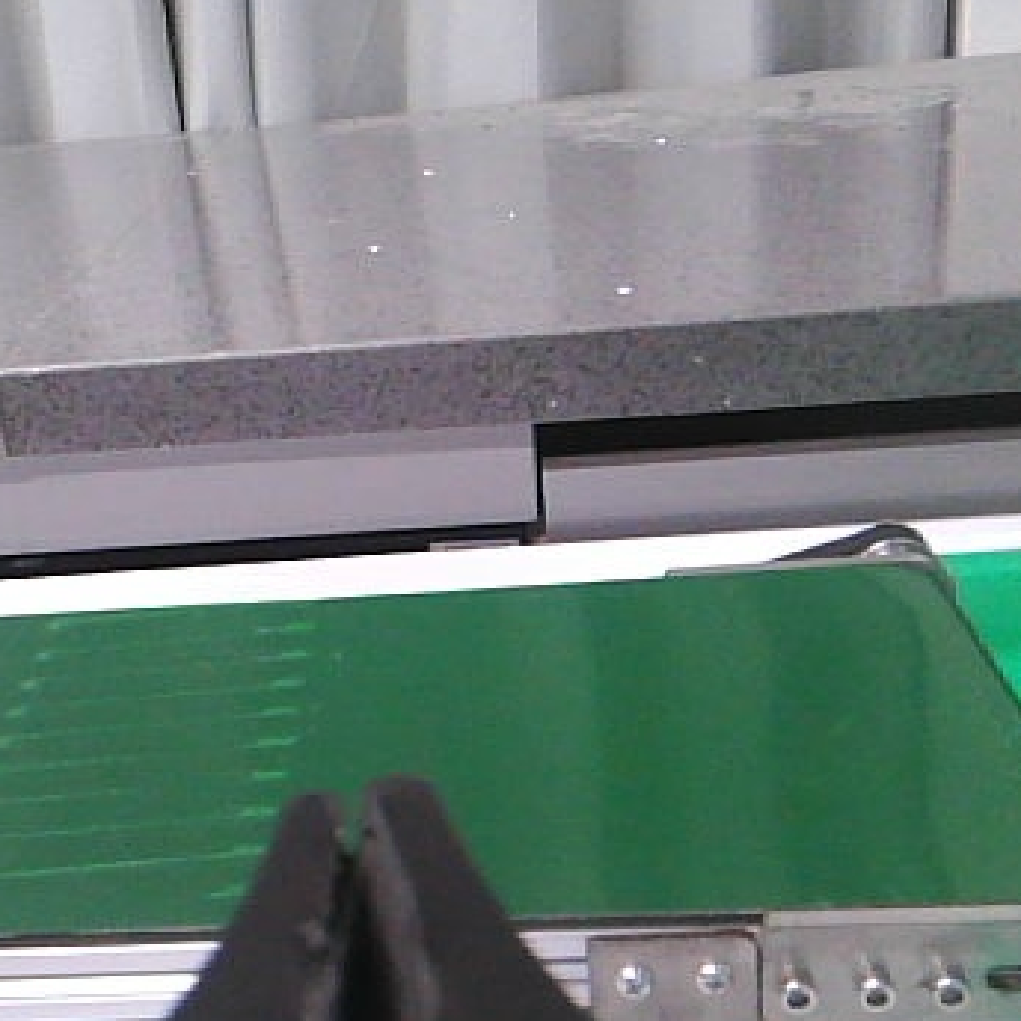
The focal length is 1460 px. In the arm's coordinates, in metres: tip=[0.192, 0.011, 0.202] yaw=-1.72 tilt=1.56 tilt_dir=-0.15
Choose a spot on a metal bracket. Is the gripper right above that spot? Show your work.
Metal bracket: pixel (672, 992)
Going straight down, the gripper lands: below the image
Offset right in the image ≈ 0.052 m
Offset up in the image ≈ 0.144 m
Image right, in the arm's axes = (cos(yaw), sin(yaw)) = (cos(-1.72), sin(-1.72)) = (-0.149, -0.989)
Image up, in the arm's axes = (-sin(yaw), cos(yaw)) = (0.989, -0.149)
Move = offset right × image right + offset up × image up = 0.052 × (-0.149, -0.989) + 0.144 × (0.989, -0.149) = (0.135, -0.073) m
Target = tip + move = (0.192, 0.011) + (0.135, -0.073) = (0.327, -0.062) m
Length of the move = √(0.135² + (-0.073)²) = 0.153 m
Lined up (within 0.02 m)? 0.153 ≥ 0.02, so no
